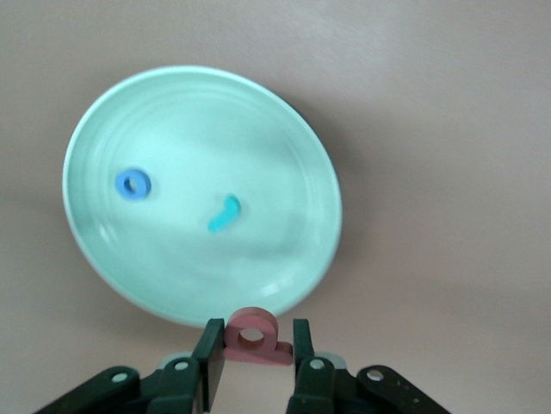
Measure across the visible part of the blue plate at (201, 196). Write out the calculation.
Real size ≈ 19.0 cm
Edges: (66, 212), (335, 174)
Size in the image = sqrt((335 - 66)^2 + (212 - 174)^2) = 272 px
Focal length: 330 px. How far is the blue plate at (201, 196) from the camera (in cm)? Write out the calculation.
Distance = focal length * real size / size in the image = 330 * 19.0 / 272 = 23.1 cm
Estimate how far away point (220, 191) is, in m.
0.249
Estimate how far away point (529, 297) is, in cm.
27.7
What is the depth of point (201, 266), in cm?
27.5
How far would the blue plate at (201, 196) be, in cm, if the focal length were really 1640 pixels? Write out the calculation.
Distance = focal length * real size / size in the image = 1640 * 19.0 / 272 = 114.6 cm
